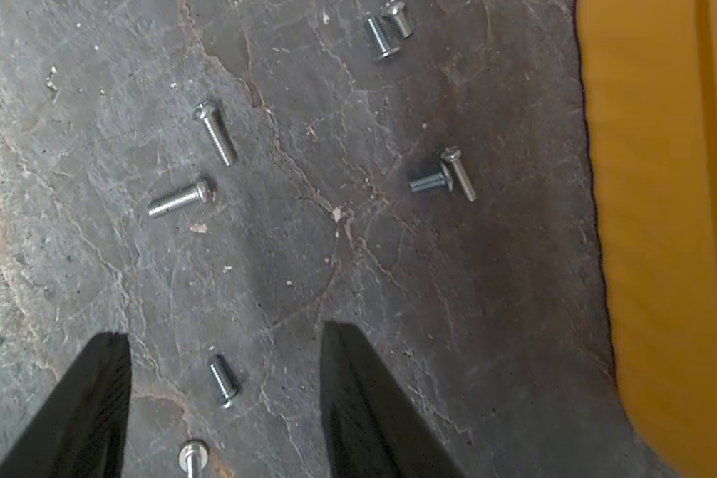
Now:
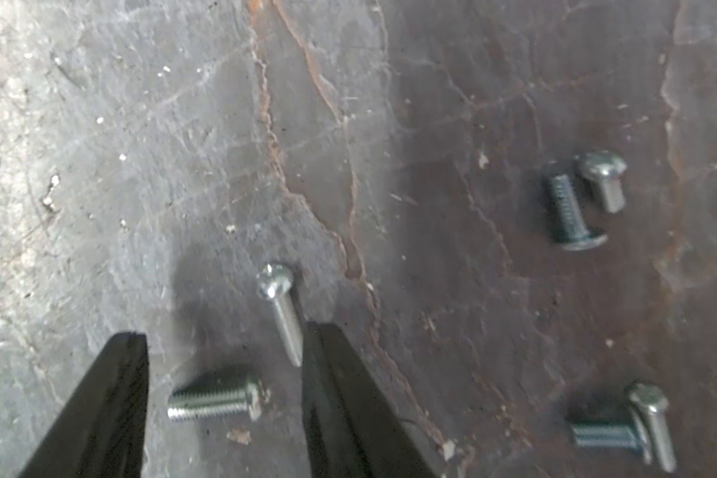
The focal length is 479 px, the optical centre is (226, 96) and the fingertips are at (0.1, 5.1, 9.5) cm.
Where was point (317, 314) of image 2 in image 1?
[237, 134]
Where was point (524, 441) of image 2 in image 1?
[383, 200]
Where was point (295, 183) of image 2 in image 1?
[210, 49]
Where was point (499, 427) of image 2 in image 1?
[366, 193]
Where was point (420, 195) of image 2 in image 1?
[290, 46]
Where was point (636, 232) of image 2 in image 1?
[427, 51]
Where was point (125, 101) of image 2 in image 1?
[93, 10]
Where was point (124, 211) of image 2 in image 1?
[101, 83]
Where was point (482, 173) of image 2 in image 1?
[326, 26]
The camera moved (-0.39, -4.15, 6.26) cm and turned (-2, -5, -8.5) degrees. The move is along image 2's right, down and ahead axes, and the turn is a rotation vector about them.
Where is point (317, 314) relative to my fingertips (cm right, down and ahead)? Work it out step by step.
Same point in image 1: (237, 134)
Lens distortion: small
With the camera's turn undone = (237, 134) rotated by (2, 5, 8.5) degrees = (274, 122)
Parallax in y = 122 - 314 = -192 px
Pixels from centre = 122 - 96 = 26 px
Depth = (focal length × move down - pixels from centre × move ahead) / parallax = (479 × (-4.15) - 26 × 6.26) / (-192) = (-1987.85 - 162.76) / (-192) = -2150.61 / (-192) = 11.2 cm
Right of the camera ≈ 2.1 cm
Down from the camera ≈ 4.8 cm
From the fingertips = (right, down, depth) - fingertips = (2.1, 4.8, 11.2) - (0.1, 5.1, 9.5) = (2.0, -0.3, 1.7) cm
Between the fingers? no
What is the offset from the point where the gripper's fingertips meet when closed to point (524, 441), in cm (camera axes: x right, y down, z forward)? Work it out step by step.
Same point in image 1: (383, 200)
Lens distortion: small
With the camera's turn undone = (383, 200) rotated by (2, 5, 8.5) degrees = (413, 211)
Parallax in y = 211 - 441 = -230 px
Pixels from centre = 211 - 96 = 115 px
Depth = (focal length × move down - pixels from centre × move ahead) / parallax = (479 × (-4.15) - 115 × 6.26) / (-230) = (-1987.85 - 719.9) / (-230) = -2707.75 / (-230) = 11.8 cm
Right of the camera ≈ 7.4 cm
Down from the camera ≈ 8.0 cm
From the fingertips = (right, down, depth) - fingertips = (7.4, 8.0, 11.8) - (0.1, 5.1, 9.5) = (7.3, 2.9, 2.3) cm
Between the fingers? no
